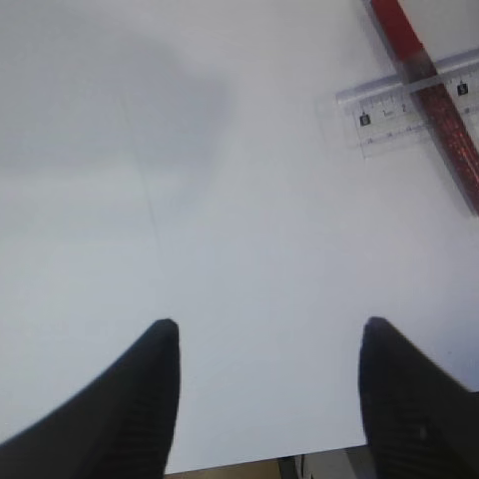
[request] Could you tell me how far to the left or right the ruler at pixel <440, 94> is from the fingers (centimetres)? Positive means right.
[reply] 8.6
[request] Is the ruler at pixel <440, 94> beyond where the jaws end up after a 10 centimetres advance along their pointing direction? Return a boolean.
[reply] true
